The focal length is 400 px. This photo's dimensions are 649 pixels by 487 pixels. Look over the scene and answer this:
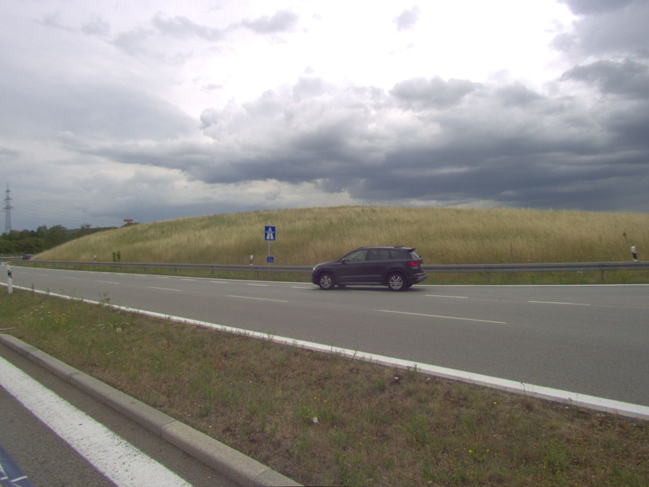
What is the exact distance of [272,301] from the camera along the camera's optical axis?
1169 cm

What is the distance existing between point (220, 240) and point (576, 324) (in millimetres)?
32315

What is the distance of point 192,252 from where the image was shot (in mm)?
35734

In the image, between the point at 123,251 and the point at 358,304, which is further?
the point at 123,251

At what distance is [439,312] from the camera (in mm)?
9149

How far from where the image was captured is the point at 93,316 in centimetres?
884

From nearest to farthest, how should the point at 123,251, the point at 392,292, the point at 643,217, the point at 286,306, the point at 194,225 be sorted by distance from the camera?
the point at 286,306, the point at 392,292, the point at 643,217, the point at 123,251, the point at 194,225

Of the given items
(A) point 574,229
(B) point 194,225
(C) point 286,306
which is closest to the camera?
(C) point 286,306

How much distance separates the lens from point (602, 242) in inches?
863

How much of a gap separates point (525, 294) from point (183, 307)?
994 centimetres

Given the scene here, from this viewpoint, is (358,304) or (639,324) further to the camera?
(358,304)

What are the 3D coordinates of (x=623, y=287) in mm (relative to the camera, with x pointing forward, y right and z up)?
(13413, 9559, -1384)

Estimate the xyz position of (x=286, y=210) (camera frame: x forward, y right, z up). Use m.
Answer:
(62.01, -5.96, 4.91)

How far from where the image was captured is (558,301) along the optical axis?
35.2 ft

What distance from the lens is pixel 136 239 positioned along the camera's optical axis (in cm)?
5186

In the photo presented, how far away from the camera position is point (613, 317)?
26.9 feet

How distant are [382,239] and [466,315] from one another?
19.9 metres

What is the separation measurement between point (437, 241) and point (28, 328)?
23.2 m

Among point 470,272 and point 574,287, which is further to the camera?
point 470,272

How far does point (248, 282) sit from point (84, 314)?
11960 mm

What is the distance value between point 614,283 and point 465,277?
5109 mm

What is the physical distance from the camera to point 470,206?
44.1 metres

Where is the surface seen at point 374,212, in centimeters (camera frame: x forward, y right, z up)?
(4600, 555, 335)
